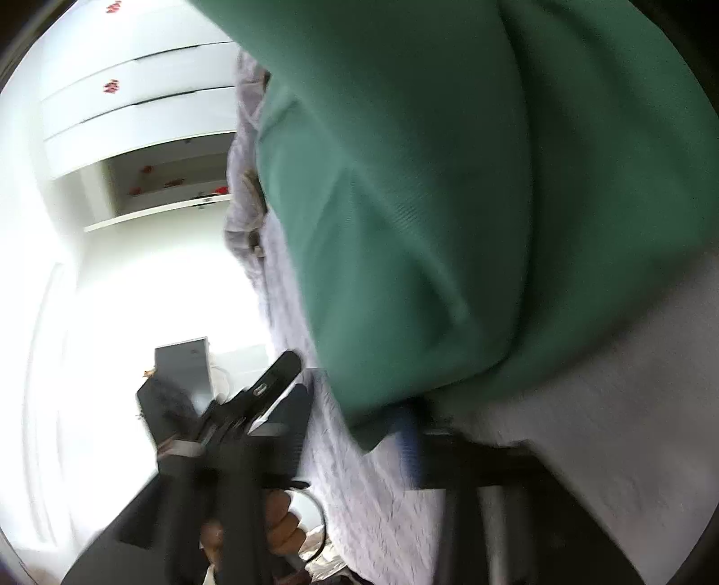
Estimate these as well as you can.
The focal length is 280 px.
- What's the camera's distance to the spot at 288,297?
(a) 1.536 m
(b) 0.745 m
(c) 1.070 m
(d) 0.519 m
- d
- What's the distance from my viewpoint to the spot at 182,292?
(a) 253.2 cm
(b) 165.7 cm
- b
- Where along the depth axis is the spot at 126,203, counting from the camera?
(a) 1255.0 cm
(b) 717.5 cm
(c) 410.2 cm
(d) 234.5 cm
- d
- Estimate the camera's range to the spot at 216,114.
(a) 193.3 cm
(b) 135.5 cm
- b
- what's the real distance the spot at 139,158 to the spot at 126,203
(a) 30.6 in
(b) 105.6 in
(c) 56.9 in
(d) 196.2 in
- a
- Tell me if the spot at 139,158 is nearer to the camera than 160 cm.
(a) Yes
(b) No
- b
